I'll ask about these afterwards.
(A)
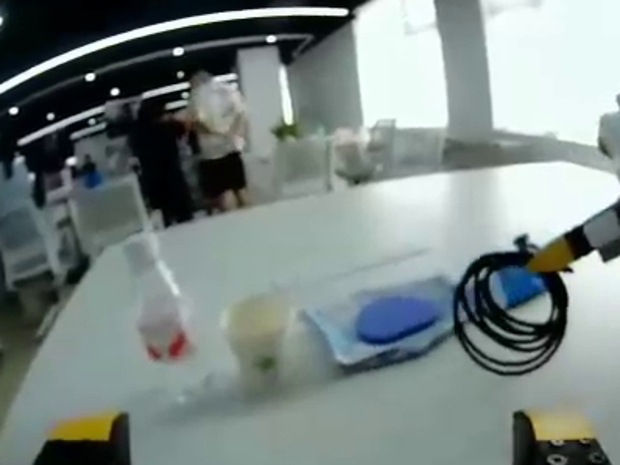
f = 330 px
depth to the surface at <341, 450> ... 0.22 meters
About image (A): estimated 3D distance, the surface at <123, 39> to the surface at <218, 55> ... 2.32 meters
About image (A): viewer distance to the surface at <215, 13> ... 3.23 meters
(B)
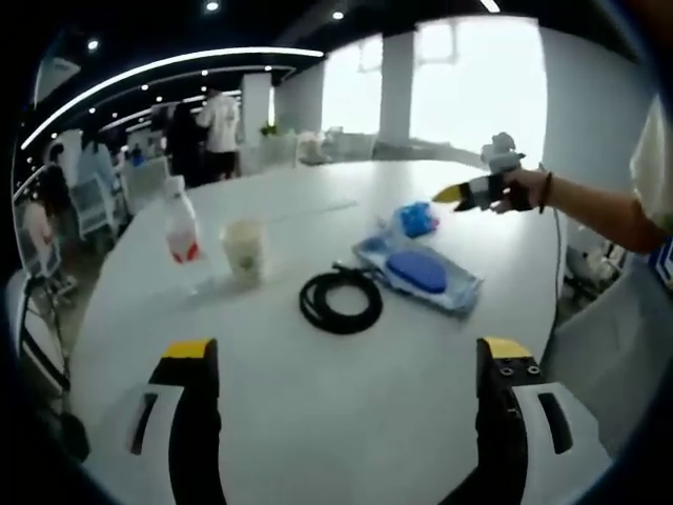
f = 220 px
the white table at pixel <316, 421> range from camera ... 0.15 meters
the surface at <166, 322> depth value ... 0.22 meters
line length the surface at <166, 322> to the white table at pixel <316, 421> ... 0.24 meters
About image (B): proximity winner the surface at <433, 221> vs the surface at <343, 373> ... The surface at <343, 373>
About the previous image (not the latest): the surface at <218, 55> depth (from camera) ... 5.12 meters
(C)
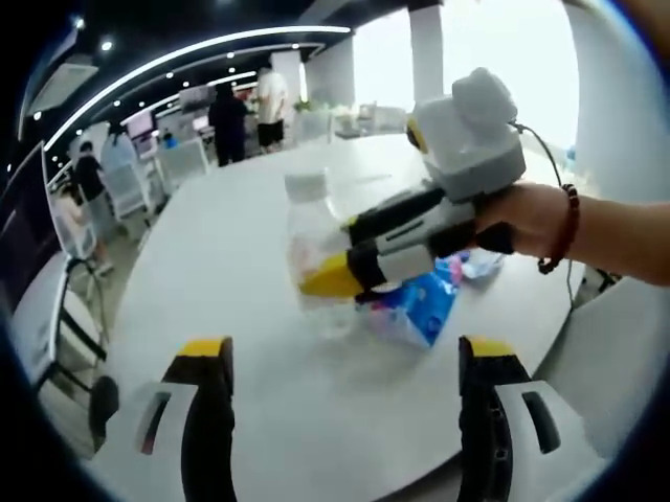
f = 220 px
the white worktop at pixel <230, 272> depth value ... 0.32 meters
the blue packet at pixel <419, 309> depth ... 0.22 meters
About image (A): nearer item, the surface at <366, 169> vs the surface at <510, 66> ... The surface at <510, 66>
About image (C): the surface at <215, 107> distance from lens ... 1.82 meters
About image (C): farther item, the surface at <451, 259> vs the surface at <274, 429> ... The surface at <451, 259>
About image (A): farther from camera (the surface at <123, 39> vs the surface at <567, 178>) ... The surface at <123, 39>
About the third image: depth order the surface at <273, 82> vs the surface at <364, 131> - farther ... The surface at <364, 131>
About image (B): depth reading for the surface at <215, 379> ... 0.07 meters
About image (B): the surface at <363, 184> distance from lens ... 0.83 meters
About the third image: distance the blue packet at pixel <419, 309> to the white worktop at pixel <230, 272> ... 0.28 meters
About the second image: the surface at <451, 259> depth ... 0.39 meters
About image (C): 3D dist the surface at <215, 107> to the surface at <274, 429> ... 2.77 meters
